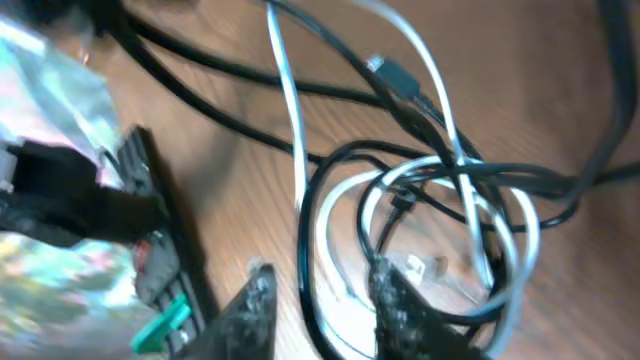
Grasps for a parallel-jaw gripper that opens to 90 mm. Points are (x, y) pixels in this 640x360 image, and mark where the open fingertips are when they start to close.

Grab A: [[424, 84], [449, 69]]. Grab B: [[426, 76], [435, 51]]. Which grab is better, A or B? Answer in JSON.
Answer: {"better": "A", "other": "slips"}

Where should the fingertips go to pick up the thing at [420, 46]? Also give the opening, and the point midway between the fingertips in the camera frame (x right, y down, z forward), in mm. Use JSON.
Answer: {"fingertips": [[414, 70], [445, 52]], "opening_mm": 29, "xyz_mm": [97, -100, 278]}

